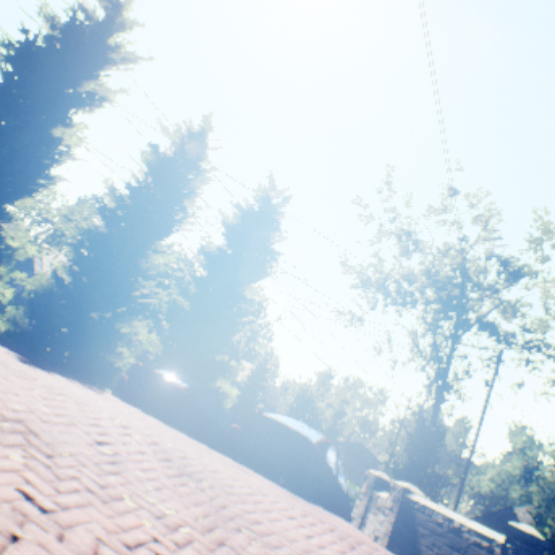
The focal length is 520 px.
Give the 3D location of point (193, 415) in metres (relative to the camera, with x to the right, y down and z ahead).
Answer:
(-2.10, 3.34, 13.85)

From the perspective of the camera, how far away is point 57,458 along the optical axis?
155 inches

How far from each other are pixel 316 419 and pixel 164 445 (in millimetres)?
28192

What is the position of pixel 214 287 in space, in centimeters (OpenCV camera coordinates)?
(-278, 26, 2348)

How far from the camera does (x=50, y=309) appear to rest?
1664 cm

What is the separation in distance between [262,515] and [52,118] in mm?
12638

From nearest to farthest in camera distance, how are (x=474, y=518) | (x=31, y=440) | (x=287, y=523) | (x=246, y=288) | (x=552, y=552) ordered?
1. (x=31, y=440)
2. (x=287, y=523)
3. (x=552, y=552)
4. (x=246, y=288)
5. (x=474, y=518)

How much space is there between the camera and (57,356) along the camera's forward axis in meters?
17.2

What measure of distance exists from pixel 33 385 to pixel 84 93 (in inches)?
447

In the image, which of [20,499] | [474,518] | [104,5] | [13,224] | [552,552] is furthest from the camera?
[474,518]

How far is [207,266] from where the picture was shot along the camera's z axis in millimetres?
23107

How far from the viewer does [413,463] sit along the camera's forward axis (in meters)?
29.6

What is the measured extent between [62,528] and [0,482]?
1.44 ft

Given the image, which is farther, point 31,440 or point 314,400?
point 314,400

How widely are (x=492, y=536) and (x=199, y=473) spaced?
353 centimetres

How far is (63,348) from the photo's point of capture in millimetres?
17448

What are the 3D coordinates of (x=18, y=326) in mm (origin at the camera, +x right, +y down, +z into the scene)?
(-8097, 1371, 16932)

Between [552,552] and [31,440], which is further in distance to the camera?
[552,552]

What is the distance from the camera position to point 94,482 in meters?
3.89

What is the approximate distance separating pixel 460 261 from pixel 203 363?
20.0 metres

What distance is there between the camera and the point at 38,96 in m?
14.2

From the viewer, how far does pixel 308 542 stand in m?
5.63

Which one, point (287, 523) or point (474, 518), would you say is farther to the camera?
point (474, 518)
